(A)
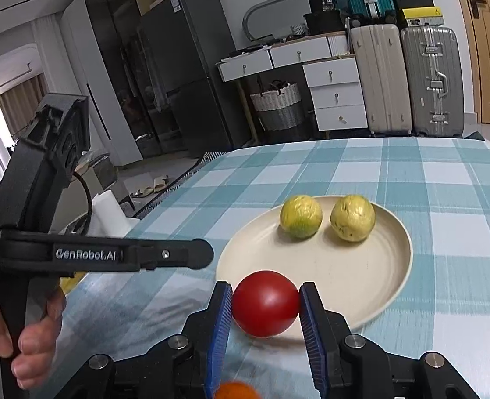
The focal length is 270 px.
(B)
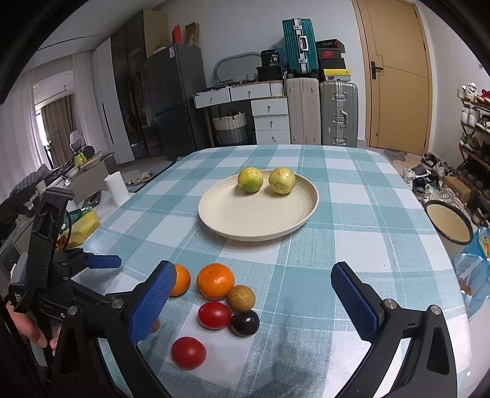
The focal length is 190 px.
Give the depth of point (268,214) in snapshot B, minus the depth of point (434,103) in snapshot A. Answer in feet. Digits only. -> -3.0
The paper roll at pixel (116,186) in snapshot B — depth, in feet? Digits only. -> 1.9
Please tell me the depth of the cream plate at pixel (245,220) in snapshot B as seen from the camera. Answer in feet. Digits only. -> 1.0
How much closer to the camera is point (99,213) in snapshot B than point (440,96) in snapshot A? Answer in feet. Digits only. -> 1.9
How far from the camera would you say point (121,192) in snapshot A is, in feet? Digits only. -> 5.8
